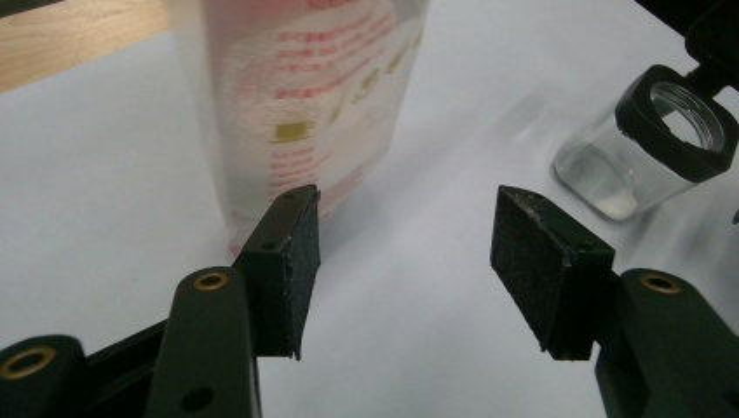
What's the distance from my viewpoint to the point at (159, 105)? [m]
0.243 meters
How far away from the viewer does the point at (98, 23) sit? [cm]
28.0 centimeters
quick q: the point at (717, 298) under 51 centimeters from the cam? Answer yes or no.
Yes
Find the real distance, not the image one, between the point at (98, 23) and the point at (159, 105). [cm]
10.5 centimeters
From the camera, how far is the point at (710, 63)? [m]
0.259 meters
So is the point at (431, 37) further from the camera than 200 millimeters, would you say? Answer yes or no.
Yes
